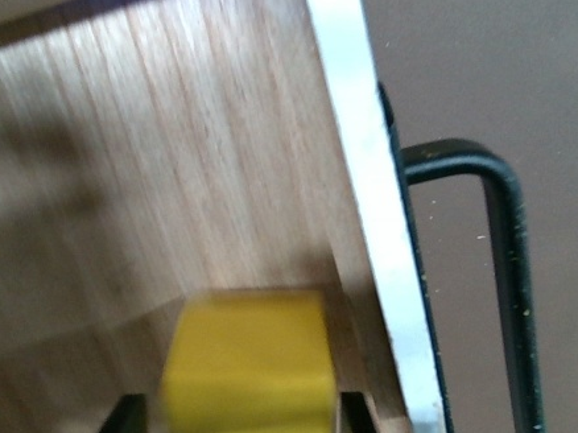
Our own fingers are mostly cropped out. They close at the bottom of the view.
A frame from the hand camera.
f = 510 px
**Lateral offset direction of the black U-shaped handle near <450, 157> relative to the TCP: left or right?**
I'm going with right.

